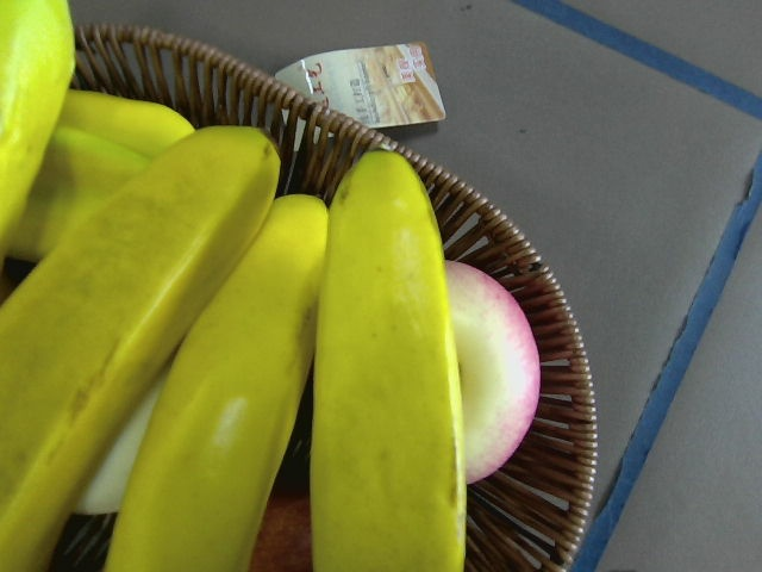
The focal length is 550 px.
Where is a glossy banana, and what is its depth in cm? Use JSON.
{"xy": [387, 477], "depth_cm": 12.5}
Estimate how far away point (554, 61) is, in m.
0.257
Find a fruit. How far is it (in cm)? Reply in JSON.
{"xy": [498, 358], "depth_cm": 17.1}
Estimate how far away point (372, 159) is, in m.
0.159
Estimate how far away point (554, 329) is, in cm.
21.0
